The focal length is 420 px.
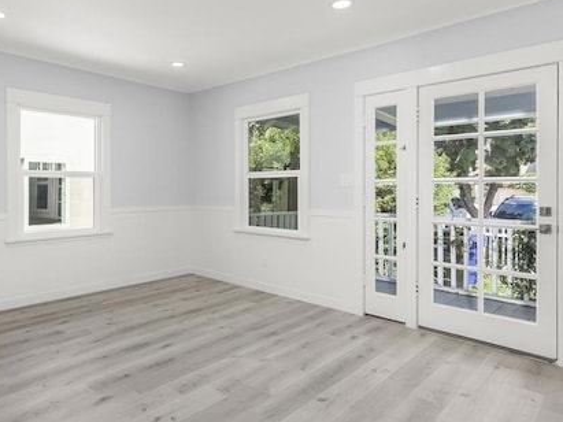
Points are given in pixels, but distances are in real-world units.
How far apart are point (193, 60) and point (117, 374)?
3107 millimetres

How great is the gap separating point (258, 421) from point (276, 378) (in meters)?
0.50

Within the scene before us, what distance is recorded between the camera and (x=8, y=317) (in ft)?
12.0

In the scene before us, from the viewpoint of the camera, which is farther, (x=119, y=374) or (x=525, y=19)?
(x=525, y=19)

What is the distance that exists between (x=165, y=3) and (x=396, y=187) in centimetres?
247

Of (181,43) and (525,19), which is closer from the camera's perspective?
(525,19)

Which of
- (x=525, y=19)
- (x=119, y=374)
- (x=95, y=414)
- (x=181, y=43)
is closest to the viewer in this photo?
(x=95, y=414)

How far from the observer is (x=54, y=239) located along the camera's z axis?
13.9ft

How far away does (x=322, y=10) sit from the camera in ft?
10.3

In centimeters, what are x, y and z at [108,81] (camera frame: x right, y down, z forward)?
(-204, -153, 465)

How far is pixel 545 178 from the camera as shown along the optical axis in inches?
125

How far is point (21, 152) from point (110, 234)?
4.43 ft

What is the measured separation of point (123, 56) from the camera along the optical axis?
405 centimetres

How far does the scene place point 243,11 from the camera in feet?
10.2

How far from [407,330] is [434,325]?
0.22m

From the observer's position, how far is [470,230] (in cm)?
353

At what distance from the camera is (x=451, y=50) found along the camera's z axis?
3.49m

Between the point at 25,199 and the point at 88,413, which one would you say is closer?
the point at 88,413

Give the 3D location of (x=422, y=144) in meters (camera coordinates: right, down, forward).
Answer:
(1.18, -0.58, 3.70)

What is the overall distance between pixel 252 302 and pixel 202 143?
90.9 inches

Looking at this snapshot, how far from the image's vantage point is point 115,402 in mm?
2342

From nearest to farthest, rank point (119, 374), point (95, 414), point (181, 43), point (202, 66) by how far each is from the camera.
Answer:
point (95, 414), point (119, 374), point (181, 43), point (202, 66)

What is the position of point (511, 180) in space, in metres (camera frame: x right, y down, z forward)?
(1.69, -0.24, 3.32)
